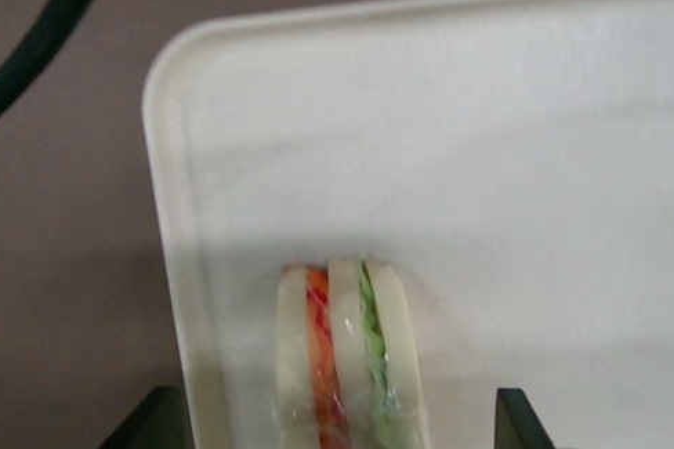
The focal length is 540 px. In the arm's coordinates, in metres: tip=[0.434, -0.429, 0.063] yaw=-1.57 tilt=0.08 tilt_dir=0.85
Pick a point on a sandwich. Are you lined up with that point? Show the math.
Sandwich: at (350, 417)
Where the gripper would land: (351, 370)
Gap right in the picture ≈ 0.000 m
Gap up in the picture ≈ -0.016 m
Picture right, in the arm's axes = (cos(yaw), sin(yaw)) = (cos(-1.57), sin(-1.57)) = (0.001, -1.000)
Picture up, in the arm's axes = (-sin(yaw), cos(yaw)) = (1.000, 0.001)
Move = gap right × picture right + gap up × picture up = 0.000 × (0.001, -1.000) + (-0.016) × (1.000, 0.001) = (-0.016, 0.000) m
New position = tip + move = (0.434, -0.429) + (-0.016, 0.000) = (0.418, -0.429) m
Distance to move = √((-0.016)² + 0.000²) = 0.016 m
Lined up (within 0.02 m)? 0.016 < 0.02, so yes
